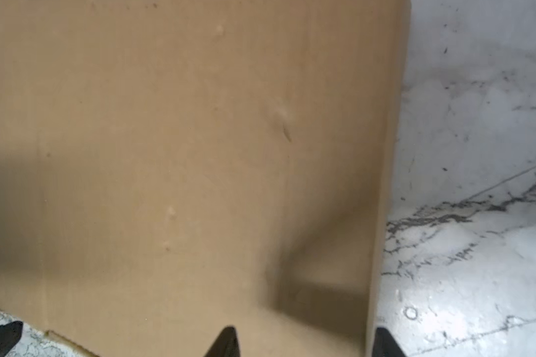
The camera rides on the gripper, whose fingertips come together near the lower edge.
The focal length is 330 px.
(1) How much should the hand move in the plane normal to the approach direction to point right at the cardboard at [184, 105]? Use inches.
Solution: You'd move 1.7 in left and 2.1 in up.
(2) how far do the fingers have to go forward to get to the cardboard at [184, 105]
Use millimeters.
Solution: Roughly 44 mm ahead of the tips.
